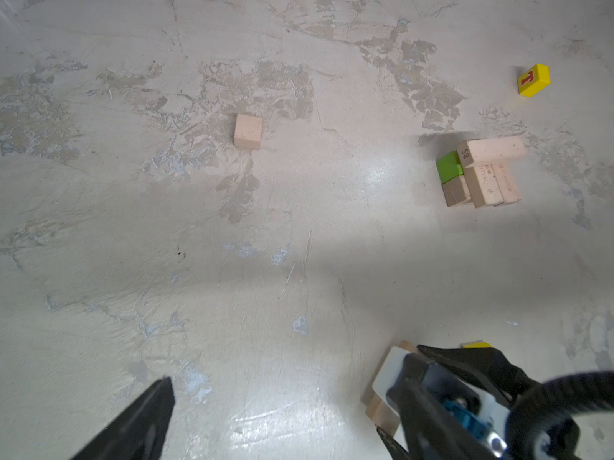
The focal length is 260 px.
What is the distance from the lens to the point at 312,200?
0.302 metres

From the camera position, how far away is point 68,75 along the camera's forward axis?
267mm

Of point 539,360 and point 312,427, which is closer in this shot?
point 312,427

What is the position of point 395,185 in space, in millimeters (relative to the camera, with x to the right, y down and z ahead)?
(110, -53, 333)

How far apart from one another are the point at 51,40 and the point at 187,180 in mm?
229

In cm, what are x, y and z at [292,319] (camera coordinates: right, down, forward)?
(-1.7, 8.6, 26.8)

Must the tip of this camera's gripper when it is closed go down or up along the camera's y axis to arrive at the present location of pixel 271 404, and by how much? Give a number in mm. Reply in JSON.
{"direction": "down", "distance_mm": 106}

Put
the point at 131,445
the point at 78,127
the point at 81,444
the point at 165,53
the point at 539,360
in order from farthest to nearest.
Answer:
the point at 539,360 > the point at 165,53 > the point at 78,127 > the point at 81,444 > the point at 131,445

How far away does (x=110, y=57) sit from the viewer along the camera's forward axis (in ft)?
0.928

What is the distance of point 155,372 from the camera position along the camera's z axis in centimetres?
22.9

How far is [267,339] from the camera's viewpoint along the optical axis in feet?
0.849

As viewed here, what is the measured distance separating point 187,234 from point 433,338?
286 millimetres

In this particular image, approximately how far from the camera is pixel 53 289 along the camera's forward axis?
22.3 centimetres

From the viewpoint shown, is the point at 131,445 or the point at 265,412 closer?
the point at 131,445

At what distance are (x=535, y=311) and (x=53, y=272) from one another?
0.529 m

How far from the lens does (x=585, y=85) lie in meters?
0.462

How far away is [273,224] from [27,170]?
25.6 centimetres

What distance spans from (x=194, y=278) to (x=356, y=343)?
17.9cm

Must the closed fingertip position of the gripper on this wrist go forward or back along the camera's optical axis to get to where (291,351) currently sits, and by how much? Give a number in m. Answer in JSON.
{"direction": "forward", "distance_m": 0.166}

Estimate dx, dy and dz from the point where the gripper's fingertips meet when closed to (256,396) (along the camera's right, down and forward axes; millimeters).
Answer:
(-40, 100, 150)

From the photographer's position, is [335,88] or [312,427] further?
[335,88]

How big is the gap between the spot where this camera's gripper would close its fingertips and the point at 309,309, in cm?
18.2

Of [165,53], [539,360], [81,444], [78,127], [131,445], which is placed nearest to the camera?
[131,445]

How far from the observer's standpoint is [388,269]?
305 mm

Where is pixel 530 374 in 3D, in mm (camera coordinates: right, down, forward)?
(249, 151, 318)

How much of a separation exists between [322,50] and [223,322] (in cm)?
35.2

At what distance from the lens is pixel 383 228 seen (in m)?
0.316
